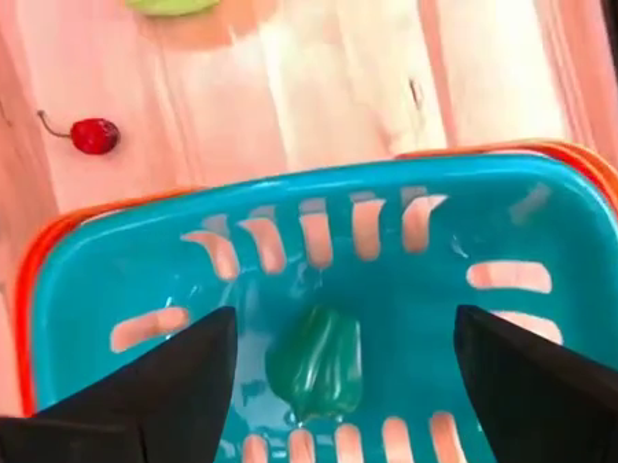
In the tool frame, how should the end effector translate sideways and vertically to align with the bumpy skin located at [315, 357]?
7 millimeters left / 81 millimeters down
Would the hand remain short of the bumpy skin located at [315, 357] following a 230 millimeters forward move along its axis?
no
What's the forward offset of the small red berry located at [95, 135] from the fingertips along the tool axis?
around 148 millimeters
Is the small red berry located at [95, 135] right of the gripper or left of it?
left
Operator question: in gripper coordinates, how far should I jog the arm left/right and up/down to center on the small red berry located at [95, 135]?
126 millimeters left / 29 millimeters up
